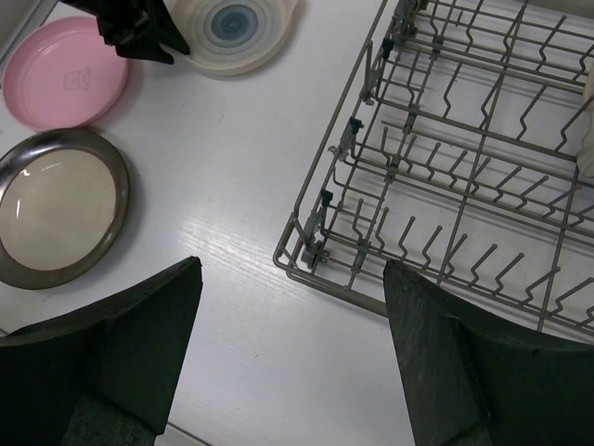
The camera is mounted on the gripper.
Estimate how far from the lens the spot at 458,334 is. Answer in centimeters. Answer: 7.6 cm
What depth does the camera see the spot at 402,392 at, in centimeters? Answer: 40.5 cm
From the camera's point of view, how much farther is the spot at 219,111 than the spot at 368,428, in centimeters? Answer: 12.2 cm
